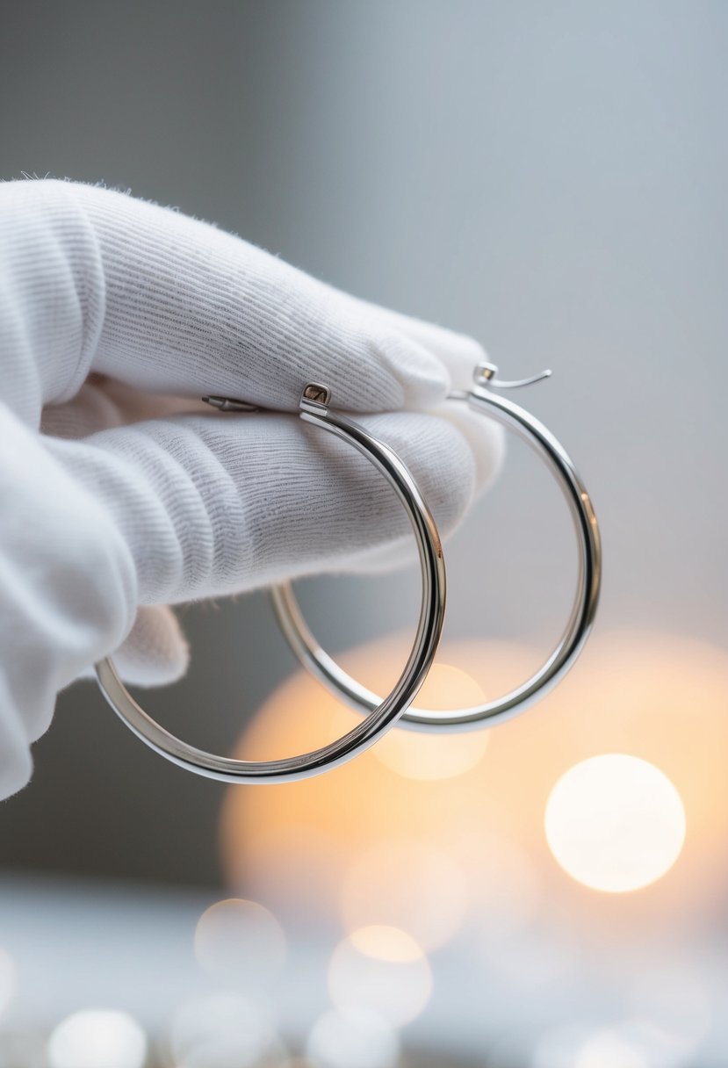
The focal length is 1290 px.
- How far into the scene is the earring hook clasp at 491,375, counting from the camera?
- The estimated depth of the earring hook clasp at 491,375 from the camera is 7.1 inches.
- How far into the scene is the polished metal hoop at 381,708, counting from the camera?
- The estimated depth of the polished metal hoop at 381,708 from the camera is 5.9 inches.
- How far into the scene is the spot at 24,397, counting from the camera?
- The estimated depth of the spot at 24,397 from the camera is 5.7 inches.
- How far into the scene is the spot at 266,371, counting from the camera?
- The estimated depth of the spot at 266,371 from the camera is 6.3 inches.
